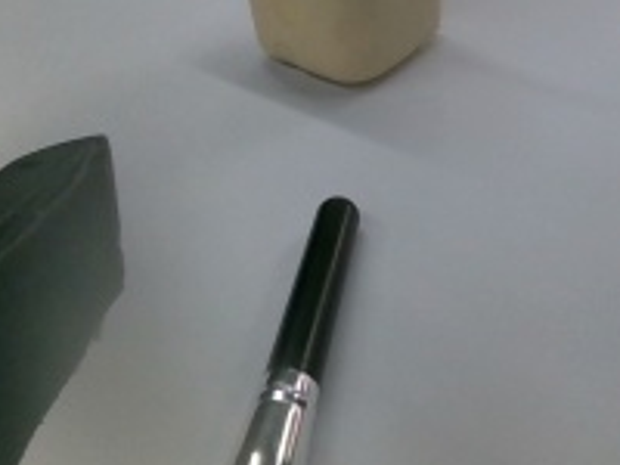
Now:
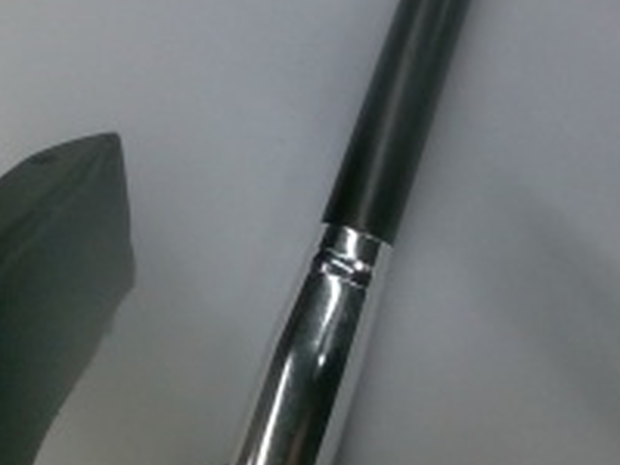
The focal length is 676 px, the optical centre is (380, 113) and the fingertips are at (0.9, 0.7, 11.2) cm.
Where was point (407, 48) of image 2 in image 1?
[320, 251]
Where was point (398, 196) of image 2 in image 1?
[322, 354]
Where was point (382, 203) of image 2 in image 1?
[315, 353]
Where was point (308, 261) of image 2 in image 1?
[257, 397]
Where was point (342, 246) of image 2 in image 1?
[286, 382]
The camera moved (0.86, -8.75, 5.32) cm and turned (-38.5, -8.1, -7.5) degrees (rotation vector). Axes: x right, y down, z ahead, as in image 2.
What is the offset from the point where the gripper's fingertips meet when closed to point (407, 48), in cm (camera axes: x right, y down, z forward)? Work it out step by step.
Match in image 1: (320, 251)
Lens distortion: small
Without the rotation = (320, 251) rotated by (38.5, 8.1, 7.5) degrees = (432, -233)
Disparity in y = -233 − 48 = -281 px
Pixels from centre = -233 − 113 = -346 px
Depth = (focal length × move down − pixels from centre × move ahead) ÷ disparity = (676 × (-8.75) − (-346) × 5.32) ÷ (-281) = (-5915 − (-1840.72)) ÷ (-281) = -4074.28 ÷ (-281) = 14.5 cm
Right of the camera = (x − centre x) × depth ÷ focal length = (407 − 380) × 14.5 ÷ 676 = 0.6 cm
Down from the camera = (y − centre y) × depth ÷ focal length = (48 − 113) × 14.5 ÷ 676 = -1.4 cm
Offset = (right, down, depth) − fingertips = (0.6, -1.4, 14.5) − (0.9, 0.7, 11.2) = (-0.3, -2.1, 3.3) cm
Between the fingers? no
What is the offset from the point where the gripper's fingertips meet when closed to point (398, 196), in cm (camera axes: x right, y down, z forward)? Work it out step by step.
Match in image 1: (322, 354)
Lens distortion: small
Without the rotation = (322, 354) rotated by (38.5, 8.1, 7.5) degrees = (421, -121)
Disparity in y = -121 − 196 = -317 px
Pixels from centre = -121 − 113 = -234 px
Depth = (focal length × move down − pixels from centre × move ahead) ÷ disparity = (676 × (-8.75) − (-234) × 5.32) ÷ (-317) = (-5915 − (-1244.88)) ÷ (-317) = -4670.12 ÷ (-317) = 14.7 cm
Right of the camera = (x − centre x) × depth ÷ focal length = (398 − 380) × 14.7 ÷ 676 = 0.4 cm
Down from the camera = (y − centre y) × depth ÷ focal length = (196 − 113) × 14.7 ÷ 676 = 1.8 cm
Offset = (right, down, depth) − fingertips = (0.4, 1.8, 14.7) − (0.9, 0.7, 11.2) = (-0.5, 1.1, 3.5) cm
Between the fingers? no
